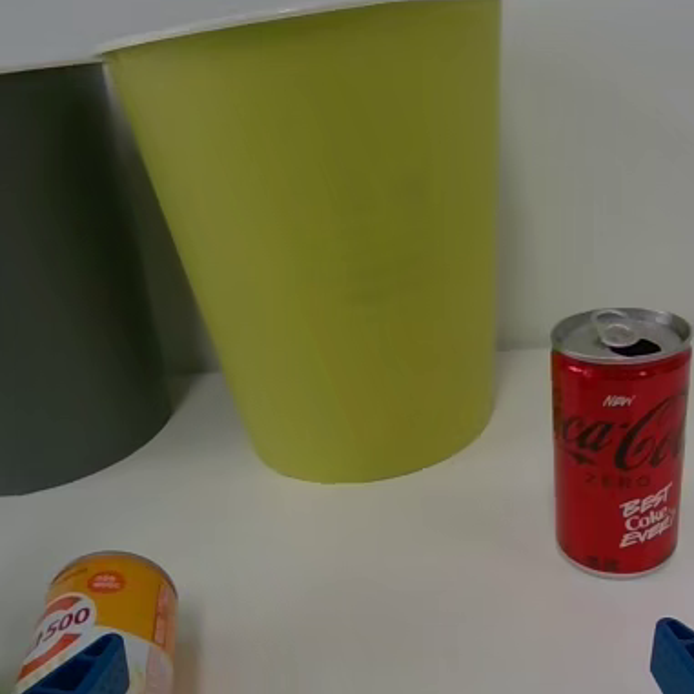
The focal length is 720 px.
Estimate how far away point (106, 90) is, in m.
0.416
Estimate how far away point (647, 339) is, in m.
0.268
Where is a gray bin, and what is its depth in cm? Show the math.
Pixel: (39, 285)
Endpoints: (63, 66), (63, 481)
Apparent size = 481 - 66 = 415 px
Actual size: about 23.5 cm
Depth = focal length * actual size / apparent size = 720 * 23.5 / 415 = 40.8 cm
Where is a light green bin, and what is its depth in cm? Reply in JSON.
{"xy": [330, 230], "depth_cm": 32.3}
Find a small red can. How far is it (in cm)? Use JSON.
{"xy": [622, 439], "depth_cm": 26.9}
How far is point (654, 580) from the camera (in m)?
0.304
